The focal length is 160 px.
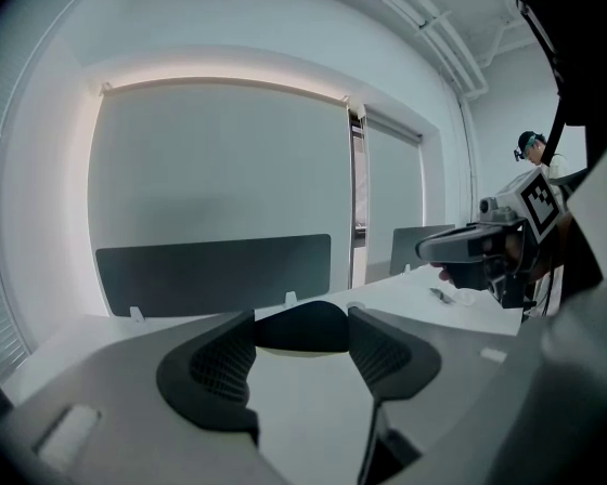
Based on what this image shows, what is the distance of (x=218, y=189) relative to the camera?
588 millimetres

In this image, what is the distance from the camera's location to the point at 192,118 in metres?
0.484

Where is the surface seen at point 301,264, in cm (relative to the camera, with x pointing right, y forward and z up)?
(-0.6, 56.5, -7.8)

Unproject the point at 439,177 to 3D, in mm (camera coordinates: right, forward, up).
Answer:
(1126, 1056, 533)

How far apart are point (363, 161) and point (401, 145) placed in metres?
0.421

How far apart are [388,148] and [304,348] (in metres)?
1.291

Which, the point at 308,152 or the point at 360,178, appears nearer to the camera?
the point at 308,152

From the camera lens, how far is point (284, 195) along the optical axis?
2.293 feet

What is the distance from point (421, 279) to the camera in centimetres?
72.5

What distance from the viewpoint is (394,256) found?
29.78 inches

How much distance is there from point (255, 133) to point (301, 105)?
289 millimetres

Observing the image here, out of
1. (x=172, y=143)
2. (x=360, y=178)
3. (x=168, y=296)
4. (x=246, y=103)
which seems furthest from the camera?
(x=360, y=178)

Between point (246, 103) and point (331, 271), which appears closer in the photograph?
point (246, 103)

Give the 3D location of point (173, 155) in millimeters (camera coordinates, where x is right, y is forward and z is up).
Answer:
(-509, 492, 336)

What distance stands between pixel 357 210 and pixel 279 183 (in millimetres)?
576

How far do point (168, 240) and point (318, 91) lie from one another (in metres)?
1.009

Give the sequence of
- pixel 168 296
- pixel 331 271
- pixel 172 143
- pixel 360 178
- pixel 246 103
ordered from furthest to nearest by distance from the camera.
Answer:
pixel 360 178 → pixel 331 271 → pixel 246 103 → pixel 172 143 → pixel 168 296

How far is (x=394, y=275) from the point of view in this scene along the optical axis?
2.572ft

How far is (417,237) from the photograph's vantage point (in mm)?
804

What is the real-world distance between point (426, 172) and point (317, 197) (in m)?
1.132

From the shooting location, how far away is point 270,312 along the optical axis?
0.539 metres

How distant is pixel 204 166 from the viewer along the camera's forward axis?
21.59 inches

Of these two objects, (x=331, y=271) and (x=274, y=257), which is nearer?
(x=274, y=257)
